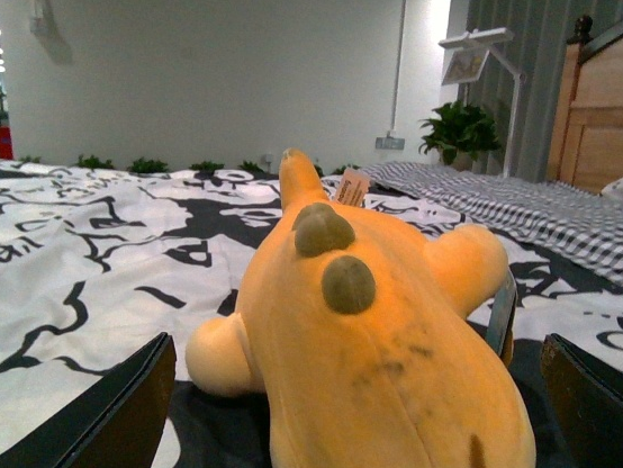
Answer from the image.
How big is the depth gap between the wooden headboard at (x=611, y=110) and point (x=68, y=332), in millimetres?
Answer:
1211
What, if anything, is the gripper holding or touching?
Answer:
Nothing that can be seen.
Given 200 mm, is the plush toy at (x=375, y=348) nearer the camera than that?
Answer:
Yep
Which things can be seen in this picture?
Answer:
A plush toy, a black and white patterned cloth, a checkered cloth, green plants, a wooden headboard, a white stand or lamp on a pole, a wall and two dark gripper fingers.
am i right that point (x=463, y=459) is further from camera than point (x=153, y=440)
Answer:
Yep
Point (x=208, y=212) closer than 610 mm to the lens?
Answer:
Nope
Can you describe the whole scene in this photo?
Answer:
A yellow-orange plush toy with two rounded grey-brown patches sits on a black and white patterned cloth, close to the camera. Behind it are a checkered cloth, some green plants, a pale wall and part of a wooden headboard. Dark gripper fingers show at the lower left and right edges.
